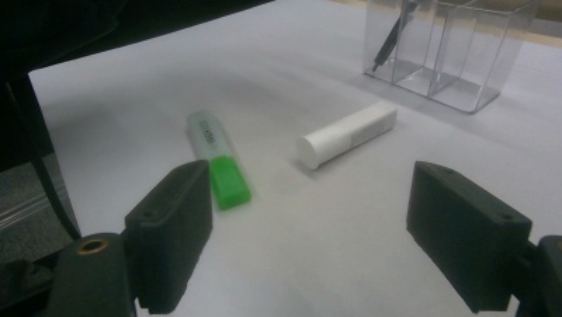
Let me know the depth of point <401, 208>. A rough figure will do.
200 millimetres

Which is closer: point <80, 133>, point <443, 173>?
point <443, 173>

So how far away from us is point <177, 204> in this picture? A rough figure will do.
73 millimetres

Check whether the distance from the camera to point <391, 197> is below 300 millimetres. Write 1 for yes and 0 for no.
1

